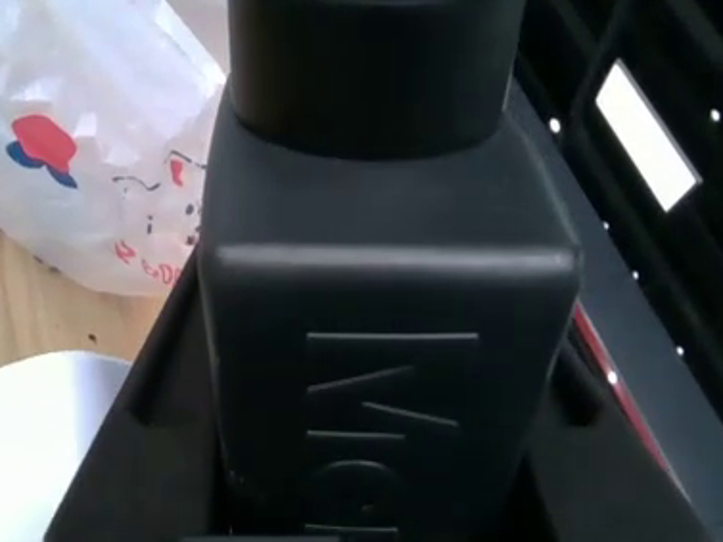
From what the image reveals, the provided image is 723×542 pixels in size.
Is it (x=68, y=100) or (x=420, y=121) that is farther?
(x=68, y=100)

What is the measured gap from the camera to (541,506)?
0.073 m

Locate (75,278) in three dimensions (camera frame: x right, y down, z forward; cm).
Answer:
(-12.0, 0.3, 25.1)

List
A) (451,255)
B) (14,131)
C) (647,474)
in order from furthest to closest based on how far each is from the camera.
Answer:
(14,131), (647,474), (451,255)

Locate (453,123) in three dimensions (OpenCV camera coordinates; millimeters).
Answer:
(9, -15, 65)

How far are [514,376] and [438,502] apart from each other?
0.022 metres

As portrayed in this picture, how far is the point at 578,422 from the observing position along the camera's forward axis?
3.40 inches

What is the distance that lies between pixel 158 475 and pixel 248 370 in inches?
0.84

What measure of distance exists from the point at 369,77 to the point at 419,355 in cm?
2.7

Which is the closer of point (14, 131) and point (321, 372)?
point (321, 372)

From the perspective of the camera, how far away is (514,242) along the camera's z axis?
0.190 feet

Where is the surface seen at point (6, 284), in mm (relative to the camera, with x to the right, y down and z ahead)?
(-121, 5, 200)

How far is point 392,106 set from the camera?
0.062m

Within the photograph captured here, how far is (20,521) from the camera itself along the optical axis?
0.093 metres

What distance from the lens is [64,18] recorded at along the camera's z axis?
182 millimetres

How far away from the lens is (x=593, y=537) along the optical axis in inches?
2.74

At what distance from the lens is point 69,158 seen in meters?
0.204

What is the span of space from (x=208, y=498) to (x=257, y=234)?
1.30 inches

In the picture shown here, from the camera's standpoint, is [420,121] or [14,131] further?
[14,131]

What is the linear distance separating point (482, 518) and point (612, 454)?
1.8 cm

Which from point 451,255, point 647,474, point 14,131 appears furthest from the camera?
point 14,131

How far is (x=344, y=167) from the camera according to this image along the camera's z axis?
0.064 m

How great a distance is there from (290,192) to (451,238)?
0.64 inches
